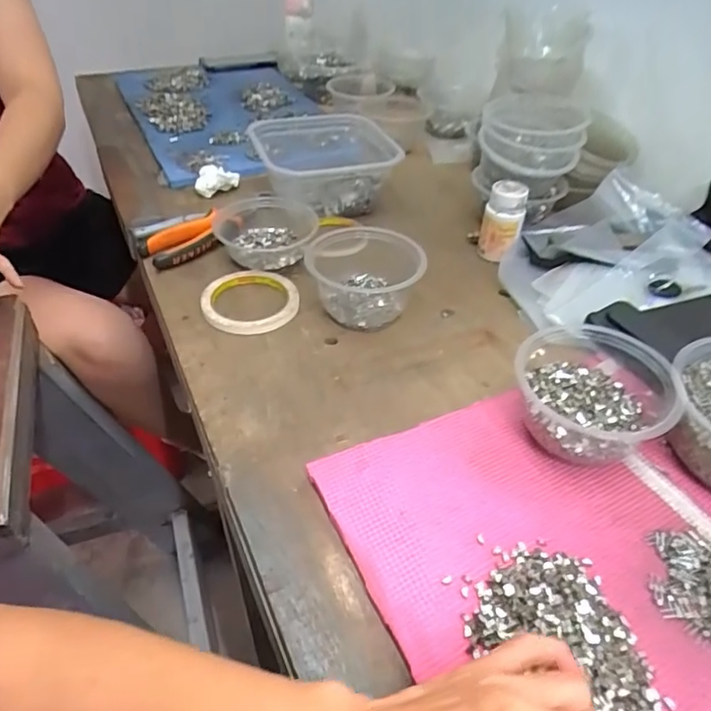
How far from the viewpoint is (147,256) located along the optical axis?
0.611 metres

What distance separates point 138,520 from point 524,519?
2.632 ft

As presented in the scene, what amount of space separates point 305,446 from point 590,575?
220 mm

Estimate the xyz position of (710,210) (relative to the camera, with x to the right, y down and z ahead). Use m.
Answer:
(0.415, -0.170, 0.639)

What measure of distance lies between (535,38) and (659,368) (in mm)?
514

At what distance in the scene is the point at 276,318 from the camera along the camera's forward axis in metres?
0.538

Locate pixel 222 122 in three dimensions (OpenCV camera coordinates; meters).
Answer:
(-0.222, -0.387, 0.910)

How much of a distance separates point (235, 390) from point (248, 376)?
0.018 meters

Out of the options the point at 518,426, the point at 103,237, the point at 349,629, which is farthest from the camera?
the point at 103,237

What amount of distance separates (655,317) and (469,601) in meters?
0.370

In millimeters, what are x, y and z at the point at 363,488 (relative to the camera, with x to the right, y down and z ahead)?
(6, 95, 391)

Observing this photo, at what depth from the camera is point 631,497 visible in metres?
0.396

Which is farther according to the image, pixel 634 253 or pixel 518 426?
pixel 634 253

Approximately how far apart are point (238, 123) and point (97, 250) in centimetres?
32.0

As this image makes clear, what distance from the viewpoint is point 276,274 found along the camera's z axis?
58.9cm

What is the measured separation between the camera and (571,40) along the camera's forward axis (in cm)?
70.7

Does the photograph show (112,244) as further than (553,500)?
Yes

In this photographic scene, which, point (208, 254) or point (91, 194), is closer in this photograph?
point (208, 254)

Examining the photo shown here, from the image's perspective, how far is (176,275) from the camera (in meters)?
0.600

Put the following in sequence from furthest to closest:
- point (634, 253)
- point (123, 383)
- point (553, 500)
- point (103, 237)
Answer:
point (103, 237)
point (123, 383)
point (634, 253)
point (553, 500)

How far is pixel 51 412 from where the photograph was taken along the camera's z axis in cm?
71.1

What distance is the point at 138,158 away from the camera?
795mm

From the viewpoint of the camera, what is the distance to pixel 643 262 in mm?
606
